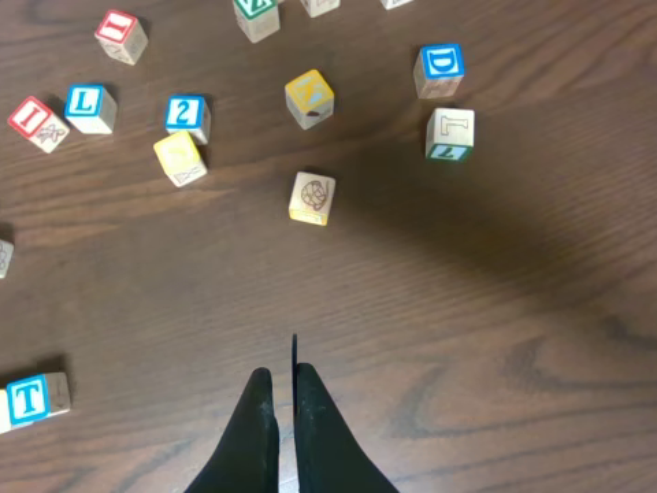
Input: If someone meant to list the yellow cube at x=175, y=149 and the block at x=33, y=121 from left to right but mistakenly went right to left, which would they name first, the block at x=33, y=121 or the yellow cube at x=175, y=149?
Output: The yellow cube.
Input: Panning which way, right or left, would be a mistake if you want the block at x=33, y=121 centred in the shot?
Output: Right.
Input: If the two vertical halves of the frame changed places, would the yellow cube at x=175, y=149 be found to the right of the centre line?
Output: Yes.
